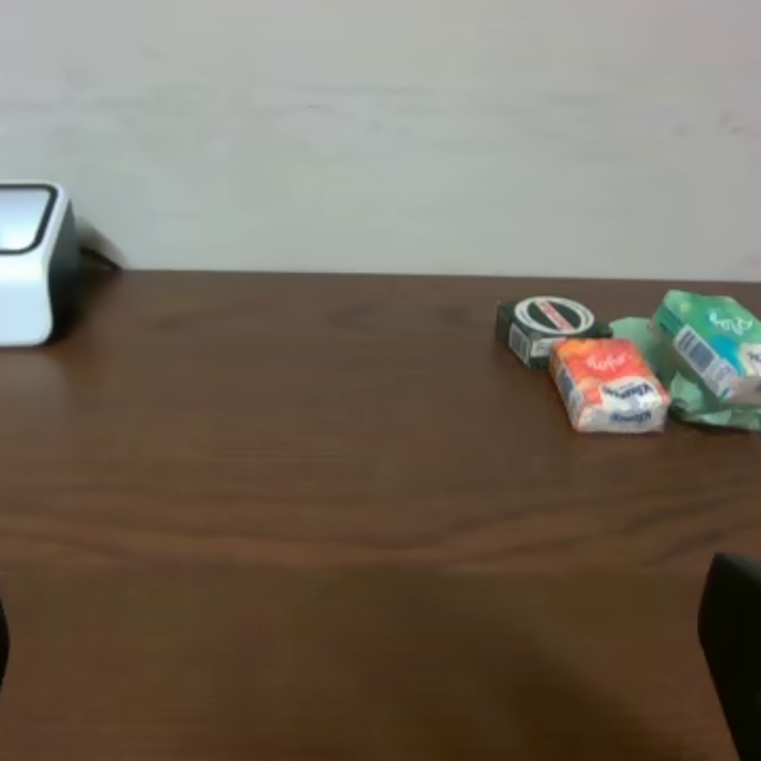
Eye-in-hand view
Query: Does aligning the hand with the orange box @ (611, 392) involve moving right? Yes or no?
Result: Yes.
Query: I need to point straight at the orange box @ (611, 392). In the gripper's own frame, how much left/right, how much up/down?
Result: Right 6 inches, then down 4 inches.
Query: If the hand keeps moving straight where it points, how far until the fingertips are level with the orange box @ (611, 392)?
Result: 12 inches.
